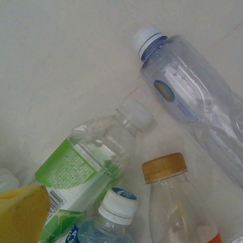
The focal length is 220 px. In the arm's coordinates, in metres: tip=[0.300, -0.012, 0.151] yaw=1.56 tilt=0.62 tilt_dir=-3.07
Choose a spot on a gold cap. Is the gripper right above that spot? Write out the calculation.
Gold cap: pixel (165, 167)
Where the gripper would land: (165, 174)
Error right in the picture ≈ 0.001 m
Error up in the picture ≈ 0.005 m
Picture right, in the arm's axes = (cos(yaw), sin(yaw)) = (cos(1.56), sin(1.56)) = (0.011, 1.000)
Picture up, in the arm's axes = (-sin(yaw), cos(yaw)) = (-1.000, 0.011)
Move = error right × picture right + error up × picture up = 0.001 × (0.011, 1.000) + 0.005 × (-1.000, 0.011) = (-0.005, 0.001) m
Goal = tip + move = (0.300, -0.012) + (-0.005, 0.001) = (0.295, -0.011) m
Length of the move = √((-0.005)² + 0.001²) = 0.005 m
Lined up (within 0.02 m)? 0.005 < 0.02, so yes
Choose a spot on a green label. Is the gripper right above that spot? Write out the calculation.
Green label: pixel (83, 169)
Where the gripper would land: (165, 174)
Error right in the picture ≈ -0.064 m
Error up in the picture ≈ 0.004 m
Picture right, in the arm's axes = (cos(yaw), sin(yaw)) = (cos(1.56), sin(1.56)) = (0.011, 1.000)
Picture up, in the arm's axes = (-sin(yaw), cos(yaw)) = (-1.000, 0.011)
Move = error right × picture right + error up × picture up = -0.064 × (0.011, 1.000) + 0.004 × (-1.000, 0.011) = (-0.005, -0.064) m
Goal = tip + move = (0.300, -0.012) + (-0.005, -0.064) = (0.295, -0.076) m
Length of the move = √((-0.005)² + (-0.064)²) = 0.064 m
Lined up (within 0.02 m)? 0.064 ≥ 0.02, so no
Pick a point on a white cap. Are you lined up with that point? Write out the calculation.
White cap: pixel (147, 39)
Where the gripper would land: (165, 174)
Error right in the picture ≈ -0.015 m
Error up in the picture ≈ 0.121 m
Picture right, in the arm's axes = (cos(yaw), sin(yaw)) = (cos(1.56), sin(1.56)) = (0.011, 1.000)
Picture up, in the arm's axes = (-sin(yaw), cos(yaw)) = (-1.000, 0.011)
Move = error right × picture right + error up × picture up = -0.015 × (0.011, 1.000) + 0.121 × (-1.000, 0.011) = (-0.121, -0.014) m
Goal = tip + move = (0.300, -0.012) + (-0.121, -0.014) = (0.179, -0.026) m
Length of the move = √((-0.121)² + (-0.014)²) = 0.122 m
Lined up (within 0.02 m)? 0.122 ≥ 0.02, so no
